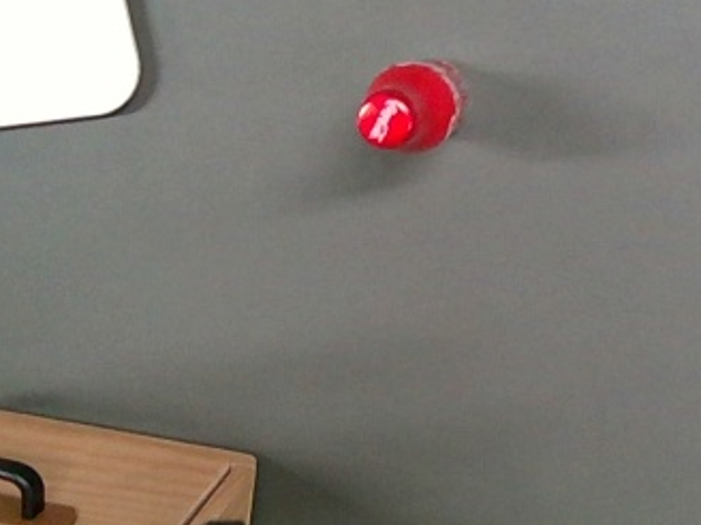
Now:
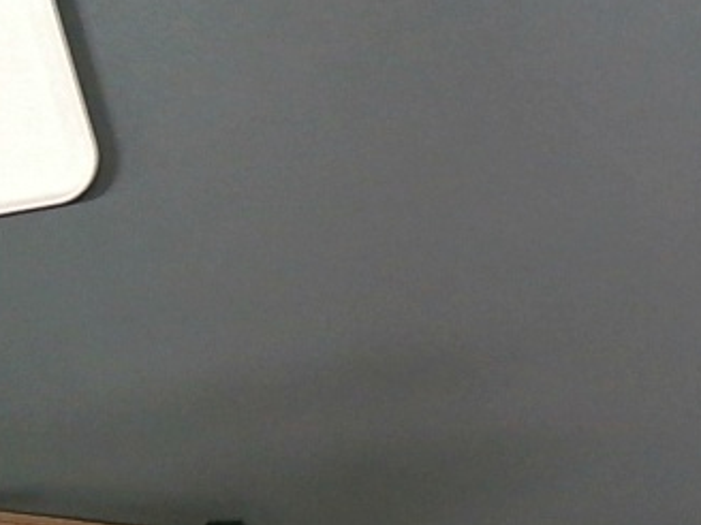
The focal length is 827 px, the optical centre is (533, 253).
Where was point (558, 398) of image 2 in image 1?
[571, 332]
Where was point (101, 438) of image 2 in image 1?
[127, 347]
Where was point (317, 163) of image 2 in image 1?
[353, 89]
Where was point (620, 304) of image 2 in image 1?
[636, 244]
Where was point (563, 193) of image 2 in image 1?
[588, 132]
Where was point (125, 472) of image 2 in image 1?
[148, 382]
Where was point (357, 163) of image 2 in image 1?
hidden
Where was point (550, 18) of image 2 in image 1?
out of view
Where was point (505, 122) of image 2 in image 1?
[537, 60]
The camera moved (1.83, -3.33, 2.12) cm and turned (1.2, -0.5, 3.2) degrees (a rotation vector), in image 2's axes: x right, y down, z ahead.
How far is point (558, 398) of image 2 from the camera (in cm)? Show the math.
Same point in image 1: (571, 332)
Lens distortion: small
With the camera's turn undone = (571, 332) rotated by (-1.2, 0.5, -3.2) degrees = (583, 347)
Shift in y = 347 − 398 = -51 px
Pixels from centre = 347 − 253 = 94 px
Depth = (focal length × move down − pixels from centre × move ahead) / shift = (827 × (-3.33) − 94 × 2.12) / (-51) = (-2753.91 − 199.28) / (-51) = -2953.19 / (-51) = 57.9 cm
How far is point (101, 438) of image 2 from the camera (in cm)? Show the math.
Same point in image 1: (127, 347)
Lens distortion: small
With the camera's turn undone = (127, 347) rotated by (-1.2, 0.5, -3.2) degrees = (141, 386)
Shift in y = 386 − 438 = -52 px
Pixels from centre = 386 − 253 = 133 px
Depth = (focal length × move down − pixels from centre × move ahead) / shift = (827 × (-3.33) − 133 × 2.12) / (-52) = (-2753.91 − 281.96) / (-52) = -3035.87 / (-52) = 58.4 cm
